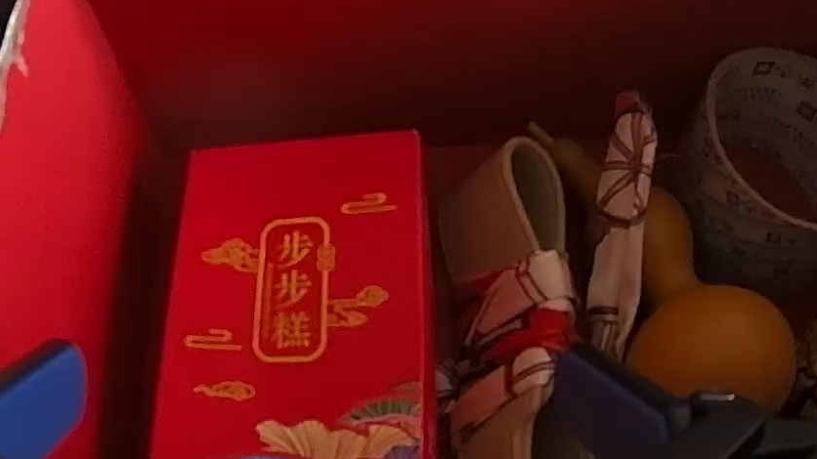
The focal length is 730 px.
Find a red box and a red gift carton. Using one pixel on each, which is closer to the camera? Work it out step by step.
Red box: pixel (463, 18), depth ≈ 22.9 cm
Red gift carton: pixel (295, 379), depth ≈ 20.3 cm
Compare the depths: 20.3 < 22.9
Answer: red gift carton
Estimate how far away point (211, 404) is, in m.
0.201
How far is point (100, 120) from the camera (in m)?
0.229
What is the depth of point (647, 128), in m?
0.220
